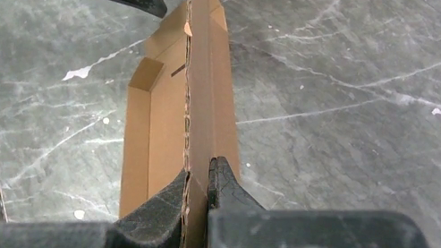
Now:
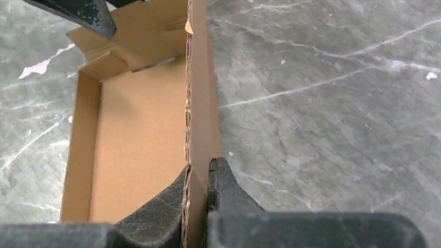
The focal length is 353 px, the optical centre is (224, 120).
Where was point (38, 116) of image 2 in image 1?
[76, 115]
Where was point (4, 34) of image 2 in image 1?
[53, 40]
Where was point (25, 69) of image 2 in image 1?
[68, 72]
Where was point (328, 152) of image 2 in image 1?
[337, 171]
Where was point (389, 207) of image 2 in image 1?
hidden
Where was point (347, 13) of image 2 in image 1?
[363, 49]
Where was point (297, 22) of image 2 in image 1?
[317, 53]
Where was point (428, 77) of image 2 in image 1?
[434, 112]
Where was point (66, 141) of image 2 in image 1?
[99, 140]
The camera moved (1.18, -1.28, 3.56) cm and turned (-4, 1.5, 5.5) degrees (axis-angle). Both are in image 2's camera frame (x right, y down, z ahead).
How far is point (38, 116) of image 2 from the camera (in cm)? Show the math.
Same point in image 1: (76, 115)
Lens distortion: small
Without the rotation = (76, 115) rotated by (4, -1.5, -5.5) degrees = (64, 105)
Disparity in x = 64 - 38 = 26 px
Pixels from centre = 64 - 224 = -160 px
Depth = (focal length * move right - pixels from centre * move ahead) / disparity = (353 * 1.18 - (-160) * 3.56) / 26 = (416.54 - (-569.6)) / 26 = 986.14 / 26 = 37.9 cm
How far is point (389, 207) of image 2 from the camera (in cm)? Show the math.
Same point in image 1: hidden, so can't triangulate
Estimated depth ~ 29.8 cm
